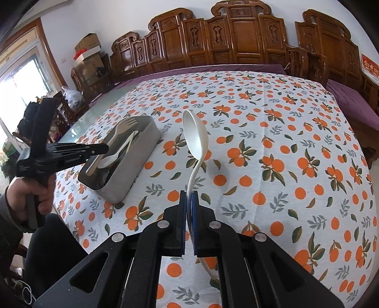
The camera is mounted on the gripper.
From the fork at x=123, y=126 to the tray at x=139, y=163 it is 10.7 cm.
The fork at x=123, y=126 appears at a camera distance of 31.7 cm.
Comparing the tray at x=139, y=163 with the spot at pixel x=167, y=194, the object at greater depth is the tray at x=139, y=163.
Between the spot at pixel x=260, y=197 and the spot at pixel x=241, y=137, the one that comes first in depth is the spot at pixel x=260, y=197.
Of the spot at pixel x=228, y=211 and the spot at pixel x=132, y=54, the camera is farther from the spot at pixel x=132, y=54.
The distance between the lens and the spot at pixel x=194, y=106 is 40.9 cm.
The straight-line distance between the spot at pixel x=241, y=137 and the spot at pixel x=106, y=137 is 32.0 cm.
The spot at pixel x=106, y=137 appears at a camera distance of 32.5 cm.
